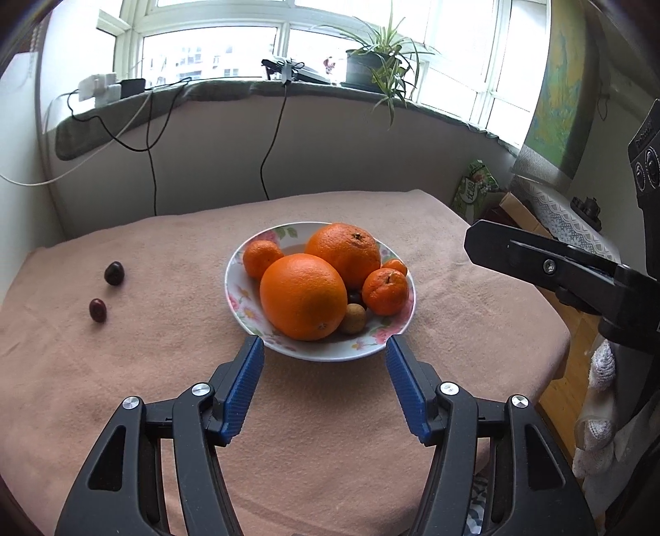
Compute the norm of the vector from the large orange seen at column 303, row 296 to the small brown fruit seen at column 353, row 318. Measure in centimeters. Leave out the unit.
5.5
What's the actual width across the large orange? Measure in centimeters. Leave out the unit.
6.5
How much distance lies between the pink cloth-covered table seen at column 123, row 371 and the floral bowl seen at column 239, row 288, point to point? Measure in centimeters. Leave out the unit.
13.6
depth of the pink cloth-covered table
Measure in centimeters. Leave out the unit.
15.7
